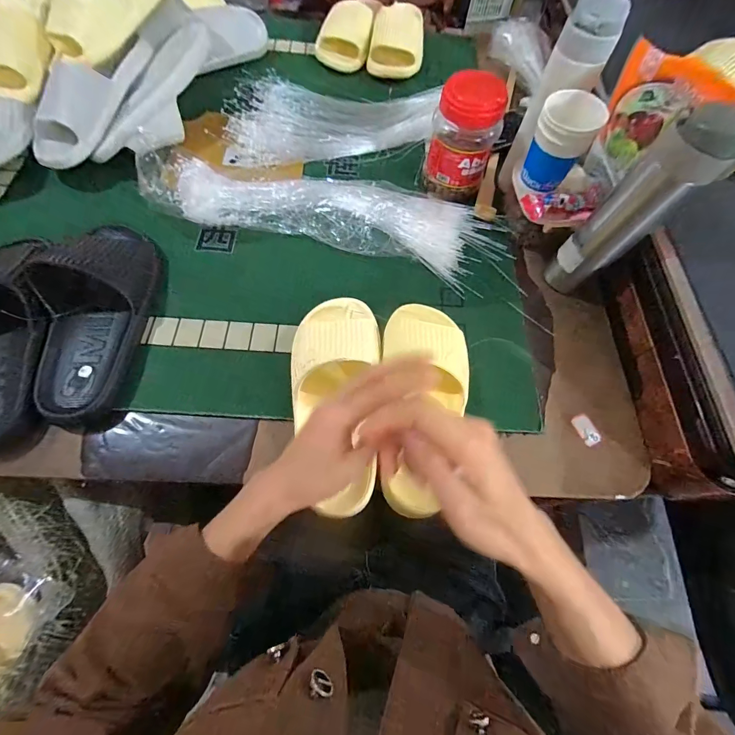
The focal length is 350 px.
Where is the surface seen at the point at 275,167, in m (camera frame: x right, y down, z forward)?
(-0.149, -0.324, 0.569)

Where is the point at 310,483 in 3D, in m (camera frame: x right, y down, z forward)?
(-0.043, 0.086, 0.263)

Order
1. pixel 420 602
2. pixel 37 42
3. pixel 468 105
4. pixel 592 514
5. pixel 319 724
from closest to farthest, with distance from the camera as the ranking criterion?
pixel 319 724, pixel 420 602, pixel 468 105, pixel 37 42, pixel 592 514

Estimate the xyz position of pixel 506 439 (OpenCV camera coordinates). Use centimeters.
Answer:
(16.0, 8.3, 40.6)

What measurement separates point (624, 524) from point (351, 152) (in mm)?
1212

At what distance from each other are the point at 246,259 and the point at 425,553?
48.1cm

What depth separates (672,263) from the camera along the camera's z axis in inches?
15.99

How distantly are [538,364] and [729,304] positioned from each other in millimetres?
763

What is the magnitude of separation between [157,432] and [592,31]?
65.8cm

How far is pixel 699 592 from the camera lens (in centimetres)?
68.8

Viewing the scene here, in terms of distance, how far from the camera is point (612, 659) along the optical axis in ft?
0.72

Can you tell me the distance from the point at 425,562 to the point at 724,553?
60.7cm

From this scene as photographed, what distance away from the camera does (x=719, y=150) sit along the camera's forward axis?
1.038ft

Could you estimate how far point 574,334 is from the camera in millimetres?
470

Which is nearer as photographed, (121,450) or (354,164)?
(121,450)

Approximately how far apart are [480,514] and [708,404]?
319mm

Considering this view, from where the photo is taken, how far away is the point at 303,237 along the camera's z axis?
0.51 meters

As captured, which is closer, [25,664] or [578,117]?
[25,664]

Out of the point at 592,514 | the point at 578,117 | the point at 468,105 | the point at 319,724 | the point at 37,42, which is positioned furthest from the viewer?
the point at 592,514

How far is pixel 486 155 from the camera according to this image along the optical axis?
501 millimetres

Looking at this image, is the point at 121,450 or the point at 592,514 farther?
the point at 592,514

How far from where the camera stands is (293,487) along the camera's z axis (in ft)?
0.87

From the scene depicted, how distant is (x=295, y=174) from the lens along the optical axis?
574 mm
